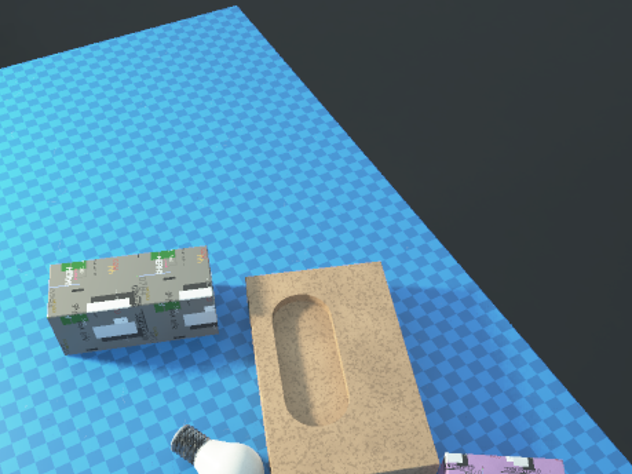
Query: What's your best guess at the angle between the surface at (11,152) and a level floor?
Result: 0 deg
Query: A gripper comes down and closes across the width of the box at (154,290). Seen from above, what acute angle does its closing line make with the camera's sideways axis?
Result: 78 deg
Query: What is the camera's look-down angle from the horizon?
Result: 48 deg
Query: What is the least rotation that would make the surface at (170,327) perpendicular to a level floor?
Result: 0 deg
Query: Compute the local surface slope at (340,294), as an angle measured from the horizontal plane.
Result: 0 deg
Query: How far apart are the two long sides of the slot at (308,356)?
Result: 2 inches
